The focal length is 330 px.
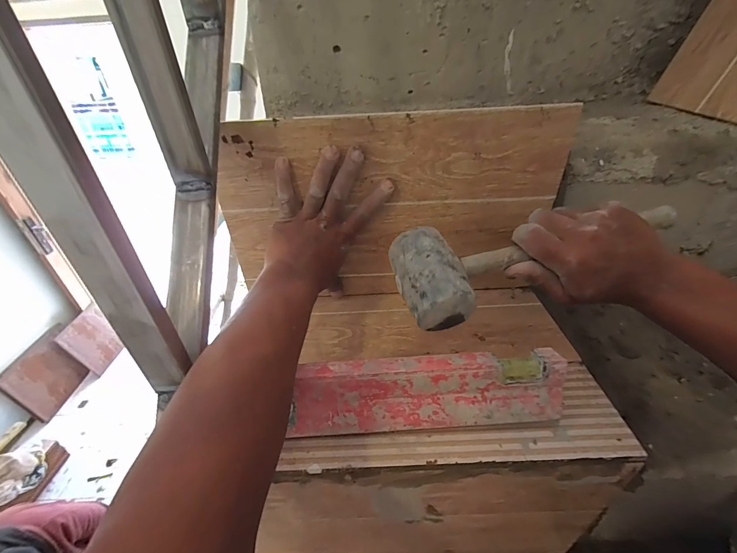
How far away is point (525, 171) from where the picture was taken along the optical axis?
37.1 cm

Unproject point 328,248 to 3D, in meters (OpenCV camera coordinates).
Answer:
(-0.045, -0.031, 0.371)

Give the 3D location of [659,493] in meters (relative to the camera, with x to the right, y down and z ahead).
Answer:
(0.358, 0.266, 0.406)

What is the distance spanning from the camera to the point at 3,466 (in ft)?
5.505

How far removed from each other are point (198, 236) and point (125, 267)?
10.1 cm

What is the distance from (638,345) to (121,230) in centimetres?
54.6

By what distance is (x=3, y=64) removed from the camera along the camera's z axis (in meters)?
0.133

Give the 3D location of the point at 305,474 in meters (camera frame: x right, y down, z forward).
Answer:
(-0.054, 0.171, 0.285)

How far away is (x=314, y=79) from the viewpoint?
0.547 m

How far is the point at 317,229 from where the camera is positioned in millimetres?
370

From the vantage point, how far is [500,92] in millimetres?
561

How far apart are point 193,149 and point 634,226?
15.16 inches

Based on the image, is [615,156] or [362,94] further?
[362,94]

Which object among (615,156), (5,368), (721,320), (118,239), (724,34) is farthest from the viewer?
(5,368)

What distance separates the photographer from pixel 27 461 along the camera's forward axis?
5.617 ft

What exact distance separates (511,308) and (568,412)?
0.154 m

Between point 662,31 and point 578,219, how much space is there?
461 millimetres

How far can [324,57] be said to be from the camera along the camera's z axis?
530 mm

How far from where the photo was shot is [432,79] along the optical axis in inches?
21.66

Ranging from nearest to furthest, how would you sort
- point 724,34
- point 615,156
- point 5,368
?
point 615,156, point 724,34, point 5,368

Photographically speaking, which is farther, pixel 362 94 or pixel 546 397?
pixel 362 94

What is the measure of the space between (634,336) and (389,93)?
1.681 feet

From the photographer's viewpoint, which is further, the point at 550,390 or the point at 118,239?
the point at 550,390
